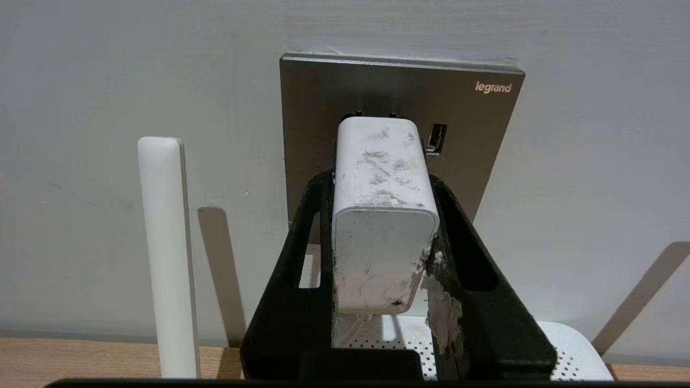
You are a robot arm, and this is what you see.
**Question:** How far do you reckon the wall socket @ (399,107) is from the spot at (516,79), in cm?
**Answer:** Looks like 4.3 centimeters.

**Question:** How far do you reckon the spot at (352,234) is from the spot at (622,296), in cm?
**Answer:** Looks like 19.7 centimeters.

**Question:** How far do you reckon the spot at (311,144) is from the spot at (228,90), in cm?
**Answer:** Looks like 3.9 centimeters.

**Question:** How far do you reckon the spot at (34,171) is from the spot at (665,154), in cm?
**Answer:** Looks like 28.3 centimeters.

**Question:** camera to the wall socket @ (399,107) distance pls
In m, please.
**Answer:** About 0.134 meters from the camera.

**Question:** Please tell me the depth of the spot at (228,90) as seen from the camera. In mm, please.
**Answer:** About 138 millimeters from the camera.

